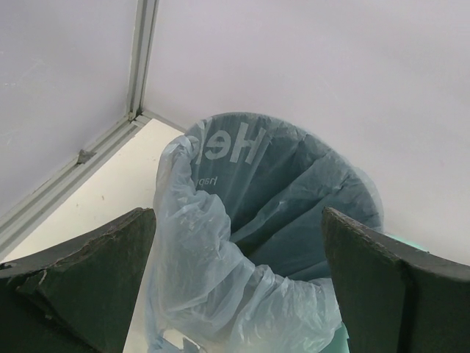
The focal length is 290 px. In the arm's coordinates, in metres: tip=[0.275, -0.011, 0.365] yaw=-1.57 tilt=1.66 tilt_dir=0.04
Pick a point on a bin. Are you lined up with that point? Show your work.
Bin: at (240, 281)
Going straight down, the gripper lands at: (178, 302)
Offset right in the picture ≈ 0.037 m
Offset up in the picture ≈ 0.009 m
Picture right, in the arm's axes = (cos(yaw), sin(yaw)) = (cos(-1.57), sin(-1.57)) = (0.001, -1.000)
Picture up, in the arm's axes = (-sin(yaw), cos(yaw)) = (1.000, 0.001)
Move = offset right * picture right + offset up * picture up = 0.037 * (0.001, -1.000) + 0.009 * (1.000, 0.001) = (0.009, -0.037) m
Target = tip + move = (0.275, -0.011) + (0.009, -0.037) = (0.284, -0.048) m
Length of the move = sqrt(0.009^2 + (-0.037)^2) = 0.038 m
Lined up (within 0.02 m)? 0.038 >= 0.02, so no
